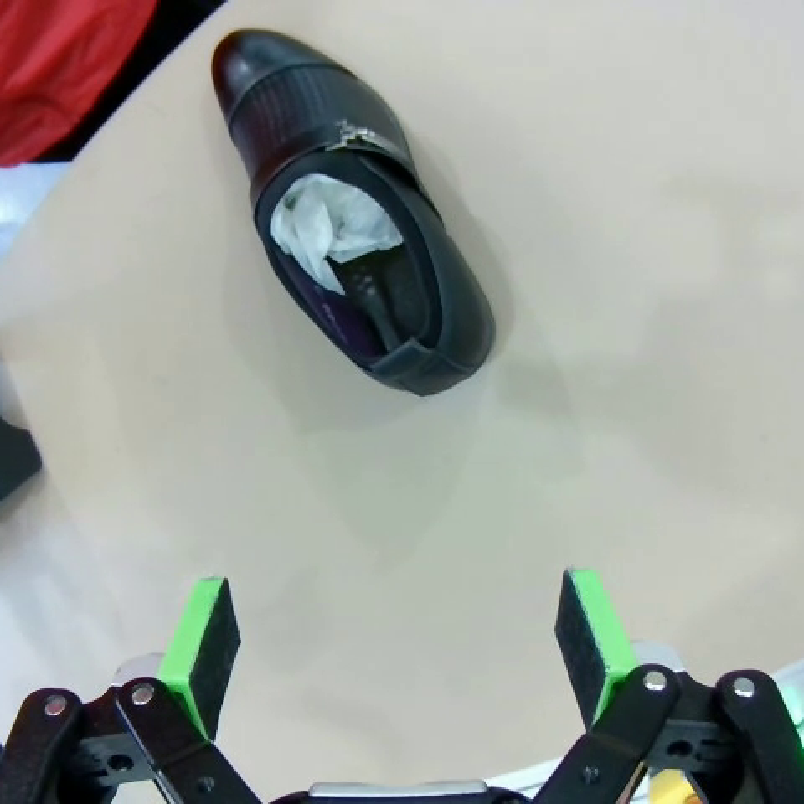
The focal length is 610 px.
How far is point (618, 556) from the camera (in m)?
0.341
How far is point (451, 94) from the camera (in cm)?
33.1
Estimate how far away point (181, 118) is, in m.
0.398
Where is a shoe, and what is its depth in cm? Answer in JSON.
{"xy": [357, 252], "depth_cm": 33.4}
